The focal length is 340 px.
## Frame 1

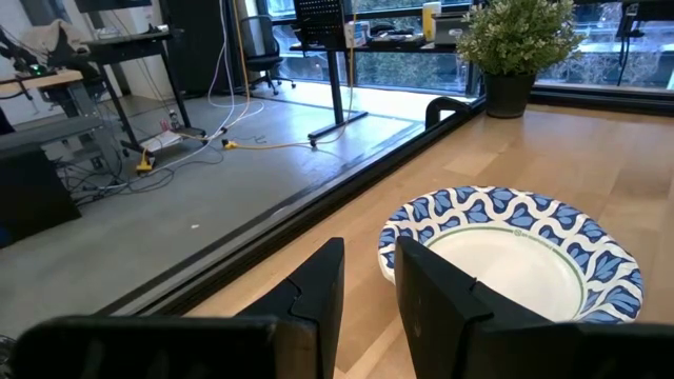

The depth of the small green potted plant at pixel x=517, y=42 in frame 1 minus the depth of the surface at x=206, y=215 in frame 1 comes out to -4.7 feet.
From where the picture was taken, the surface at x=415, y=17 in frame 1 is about 8.1 feet away.
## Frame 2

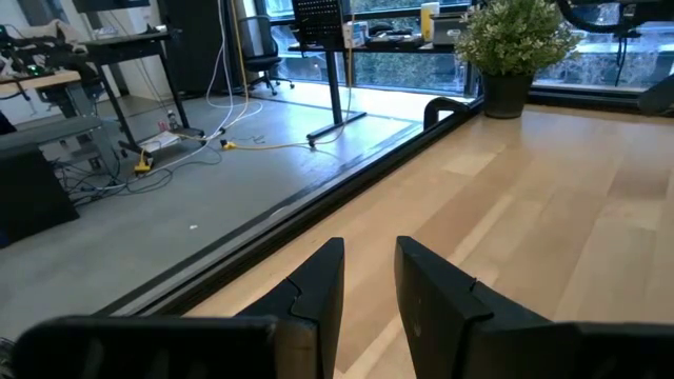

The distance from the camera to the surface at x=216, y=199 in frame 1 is 6.9 feet.
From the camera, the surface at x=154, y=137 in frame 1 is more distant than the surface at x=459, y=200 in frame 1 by 8.3 feet.
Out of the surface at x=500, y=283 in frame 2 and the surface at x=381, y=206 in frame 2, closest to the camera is the surface at x=500, y=283 in frame 2.
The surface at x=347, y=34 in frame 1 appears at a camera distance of 7.4 feet.
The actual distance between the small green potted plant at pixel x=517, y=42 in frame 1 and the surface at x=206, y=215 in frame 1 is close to 6.0 feet.
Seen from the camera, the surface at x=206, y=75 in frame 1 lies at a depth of 12.3 feet.
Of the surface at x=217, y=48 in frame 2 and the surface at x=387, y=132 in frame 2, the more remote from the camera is the surface at x=217, y=48 in frame 2.
